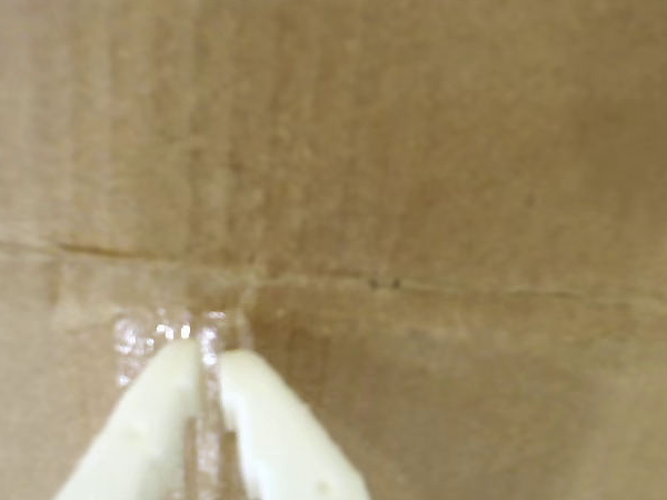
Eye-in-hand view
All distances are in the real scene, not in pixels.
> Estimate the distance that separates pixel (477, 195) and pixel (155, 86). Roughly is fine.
3 centimetres
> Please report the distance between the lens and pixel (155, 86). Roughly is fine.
9 centimetres
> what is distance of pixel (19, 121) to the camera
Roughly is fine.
9 centimetres
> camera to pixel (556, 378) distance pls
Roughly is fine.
10 centimetres
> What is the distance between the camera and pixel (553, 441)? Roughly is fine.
10 centimetres
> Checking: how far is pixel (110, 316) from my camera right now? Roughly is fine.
9 centimetres
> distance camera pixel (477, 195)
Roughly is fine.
9 centimetres
